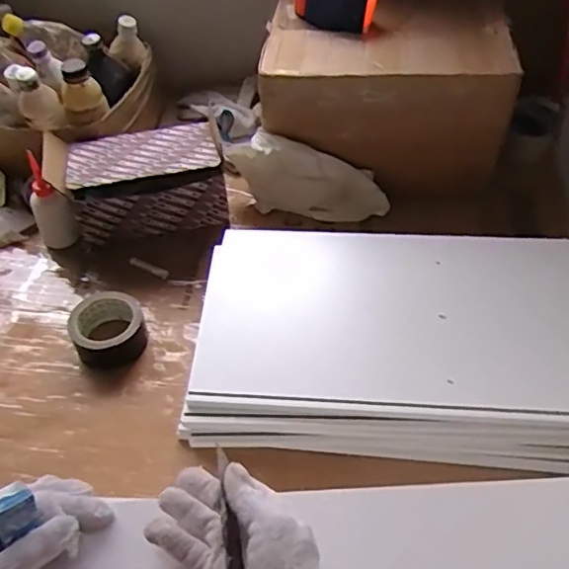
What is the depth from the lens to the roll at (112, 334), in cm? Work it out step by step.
Edge pixels: (67, 330), (147, 331)
Real span parallel to the image plane ≈ 10.6 cm
Apparent span = √((147 - 67)² + (331 - 330)²) = 80 px
Focal length ≈ 580 px
Distance = focal length · real span / apparent span = 580 · 10.6 / 80 = 76.8 cm
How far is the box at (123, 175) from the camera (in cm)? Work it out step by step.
Edge pixels: (42, 176), (222, 162)
Real span parallel to the image plane ≈ 27.3 cm
Apparent span = √((222 - 42)² + (176 - 162)²) = 181 px
Distance = focal length · real span / apparent span = 580 · 27.3 / 181 = 87.5 cm
